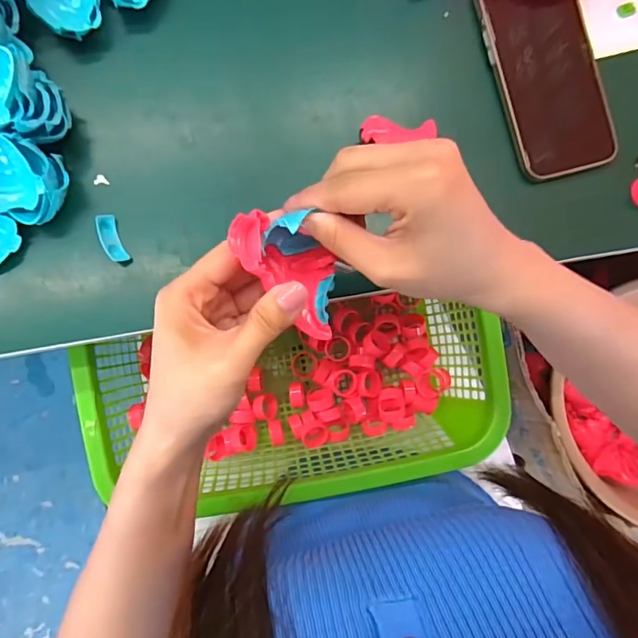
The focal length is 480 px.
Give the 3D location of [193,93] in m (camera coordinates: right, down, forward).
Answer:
(-0.091, -0.163, 0.355)

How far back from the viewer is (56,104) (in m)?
0.305

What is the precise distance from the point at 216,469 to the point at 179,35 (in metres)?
0.354

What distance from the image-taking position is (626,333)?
27.9cm

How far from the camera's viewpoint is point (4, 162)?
0.970 feet

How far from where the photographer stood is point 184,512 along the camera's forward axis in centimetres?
29.0

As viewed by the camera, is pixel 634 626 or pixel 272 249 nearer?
pixel 634 626

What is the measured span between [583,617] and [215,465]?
323 millimetres

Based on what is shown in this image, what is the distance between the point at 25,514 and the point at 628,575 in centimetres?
112.3

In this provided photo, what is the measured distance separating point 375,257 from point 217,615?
184 millimetres

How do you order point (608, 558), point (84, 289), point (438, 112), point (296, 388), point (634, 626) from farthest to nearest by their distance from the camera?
point (296, 388) → point (438, 112) → point (84, 289) → point (608, 558) → point (634, 626)

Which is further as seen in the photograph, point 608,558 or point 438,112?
point 438,112

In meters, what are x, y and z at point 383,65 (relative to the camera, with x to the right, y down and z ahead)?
(0.049, -0.192, 0.379)

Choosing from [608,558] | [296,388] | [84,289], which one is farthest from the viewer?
[296,388]

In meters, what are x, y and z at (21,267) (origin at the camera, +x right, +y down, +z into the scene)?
(-0.205, -0.035, 0.328)

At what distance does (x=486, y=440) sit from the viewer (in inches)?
15.62

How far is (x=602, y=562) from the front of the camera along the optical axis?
20.5 centimetres

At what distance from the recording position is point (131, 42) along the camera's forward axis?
1.172 feet

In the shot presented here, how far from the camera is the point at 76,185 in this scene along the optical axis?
342 millimetres

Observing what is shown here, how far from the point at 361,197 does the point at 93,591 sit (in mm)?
280

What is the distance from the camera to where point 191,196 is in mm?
344

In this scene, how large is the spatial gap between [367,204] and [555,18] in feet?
0.956

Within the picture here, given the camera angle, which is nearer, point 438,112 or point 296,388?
point 438,112
